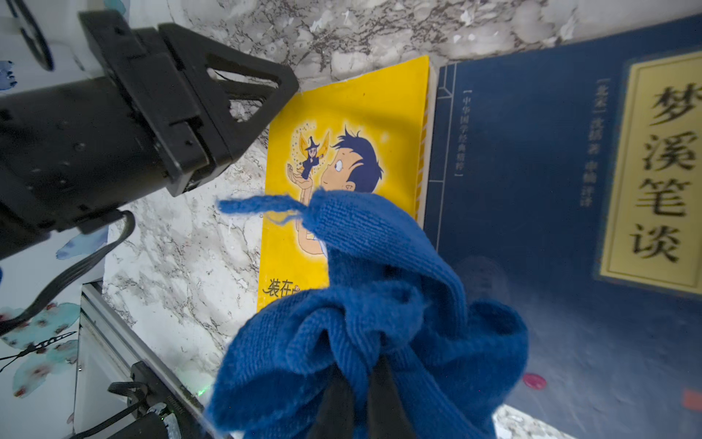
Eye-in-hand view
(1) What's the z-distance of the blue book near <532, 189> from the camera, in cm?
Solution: It's roughly 13.1 centimetres from the lens.
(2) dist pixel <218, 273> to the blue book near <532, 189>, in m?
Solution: ~0.286 metres
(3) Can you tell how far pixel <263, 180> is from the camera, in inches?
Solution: Around 9.2 inches.
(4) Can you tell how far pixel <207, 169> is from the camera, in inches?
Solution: Maybe 5.2 inches.
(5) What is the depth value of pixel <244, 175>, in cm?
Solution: 24.6 centimetres or so.
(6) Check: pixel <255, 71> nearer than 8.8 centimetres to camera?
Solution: No
